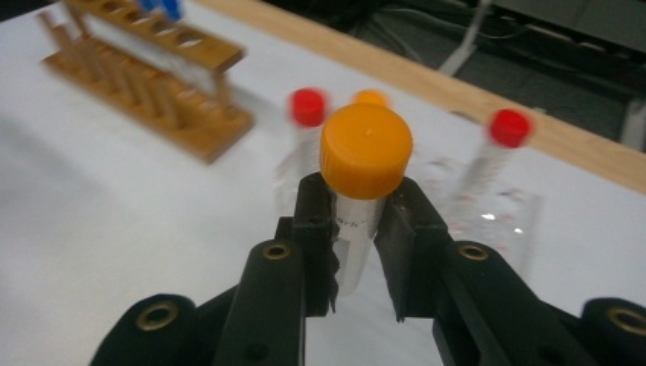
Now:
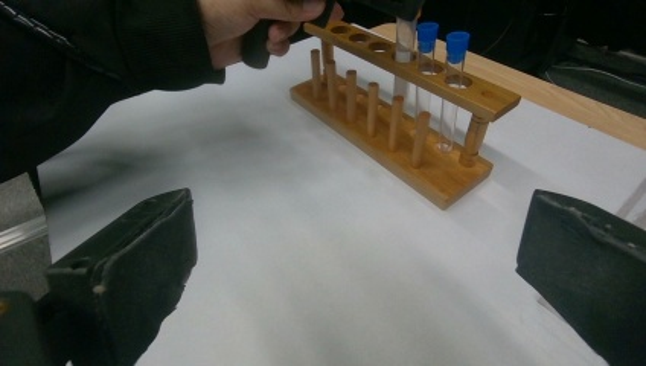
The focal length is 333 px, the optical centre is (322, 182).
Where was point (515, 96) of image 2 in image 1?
[236, 49]
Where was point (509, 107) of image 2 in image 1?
[234, 60]
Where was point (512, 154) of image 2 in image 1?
[279, 101]
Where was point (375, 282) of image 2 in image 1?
[135, 250]
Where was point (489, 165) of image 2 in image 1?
[249, 114]
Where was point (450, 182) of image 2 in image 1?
[210, 138]
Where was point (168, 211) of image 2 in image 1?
on the gripper
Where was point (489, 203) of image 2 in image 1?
[253, 151]
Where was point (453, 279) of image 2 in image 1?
[211, 228]
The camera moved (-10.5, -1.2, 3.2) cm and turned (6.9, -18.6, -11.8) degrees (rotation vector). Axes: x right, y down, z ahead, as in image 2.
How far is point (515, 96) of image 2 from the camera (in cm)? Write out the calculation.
In image 1: (236, 49)
Lens distortion: small
Without the rotation = (236, 49) rotated by (-6.9, 18.6, 11.8) degrees = (370, 92)
Shift in x = 370 - 515 = -145 px
Pixels from centre = 370 - 322 = 48 px
Depth = (focal length * move right - pixels from centre * move ahead) / shift = (333 * (-10.5) - 48 * 3.2) / (-145) = (-3496.5 - 153.6) / (-145) = -3650.1 / (-145) = 25.2 cm
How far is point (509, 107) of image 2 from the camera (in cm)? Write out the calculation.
In image 1: (234, 60)
Lens distortion: small
Without the rotation = (234, 60) rotated by (-6.9, 18.6, 11.8) degrees = (366, 102)
Shift in x = 366 - 509 = -143 px
Pixels from centre = 366 - 322 = 44 px
Depth = (focal length * move right - pixels from centre * move ahead) / shift = (333 * (-10.5) - 44 * 3.2) / (-143) = (-3496.5 - 140.8) / (-143) = -3637.3 / (-143) = 25.4 cm
